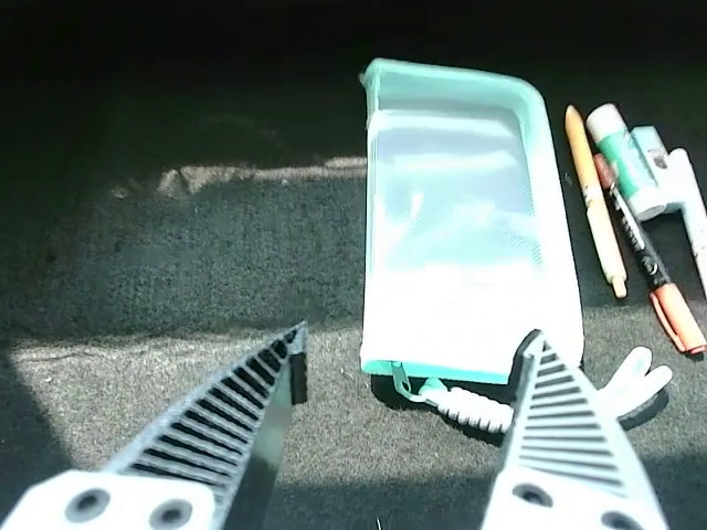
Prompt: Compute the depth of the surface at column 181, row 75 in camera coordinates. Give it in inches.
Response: 15.5 in

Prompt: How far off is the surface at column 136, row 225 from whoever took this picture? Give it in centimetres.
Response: 32.5 cm

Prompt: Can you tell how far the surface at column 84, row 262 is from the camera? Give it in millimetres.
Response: 314 mm

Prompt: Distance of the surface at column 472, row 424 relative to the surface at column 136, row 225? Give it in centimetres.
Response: 24.0 cm

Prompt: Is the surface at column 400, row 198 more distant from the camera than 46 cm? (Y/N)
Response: N

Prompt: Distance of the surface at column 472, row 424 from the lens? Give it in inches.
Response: 10.5 in

